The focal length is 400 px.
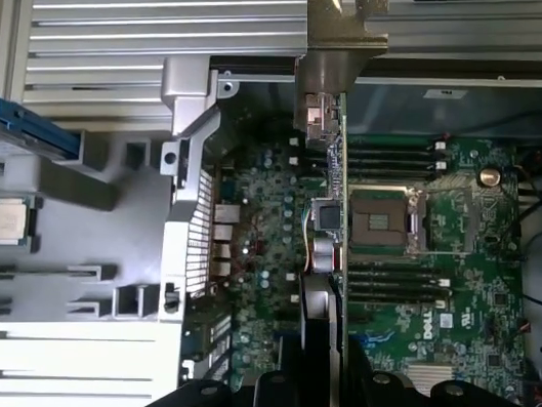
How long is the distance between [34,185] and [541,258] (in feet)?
1.527

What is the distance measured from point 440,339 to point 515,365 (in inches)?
2.96

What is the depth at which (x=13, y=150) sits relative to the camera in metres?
0.382

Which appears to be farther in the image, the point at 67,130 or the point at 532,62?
the point at 67,130

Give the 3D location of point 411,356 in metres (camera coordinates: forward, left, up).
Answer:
(0.385, -0.136, -0.148)

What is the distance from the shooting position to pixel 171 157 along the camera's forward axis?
29.8cm

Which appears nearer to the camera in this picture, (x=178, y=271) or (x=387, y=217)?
(x=178, y=271)

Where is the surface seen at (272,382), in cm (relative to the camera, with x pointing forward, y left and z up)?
(10.3, 0.0, -4.6)

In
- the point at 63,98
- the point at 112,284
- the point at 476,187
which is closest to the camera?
the point at 476,187

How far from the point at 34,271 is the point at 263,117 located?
29.9 cm

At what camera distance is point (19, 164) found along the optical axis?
1.019 ft

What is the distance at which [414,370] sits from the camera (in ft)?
1.240

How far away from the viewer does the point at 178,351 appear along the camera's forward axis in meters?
0.259

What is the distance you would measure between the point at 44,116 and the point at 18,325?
0.236 metres

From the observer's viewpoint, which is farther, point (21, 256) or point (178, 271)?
point (21, 256)

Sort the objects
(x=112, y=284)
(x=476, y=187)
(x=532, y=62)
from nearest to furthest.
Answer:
(x=532, y=62) < (x=476, y=187) < (x=112, y=284)

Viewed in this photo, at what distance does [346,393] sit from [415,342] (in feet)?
0.987

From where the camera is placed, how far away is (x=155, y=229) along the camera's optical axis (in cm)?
44.0

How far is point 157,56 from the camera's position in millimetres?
474

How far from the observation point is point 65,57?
0.484 meters

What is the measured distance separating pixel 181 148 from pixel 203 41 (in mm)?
233

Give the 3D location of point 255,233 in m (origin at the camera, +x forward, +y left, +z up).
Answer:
(0.416, 0.015, -0.030)

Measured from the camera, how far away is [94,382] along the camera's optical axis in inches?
16.95
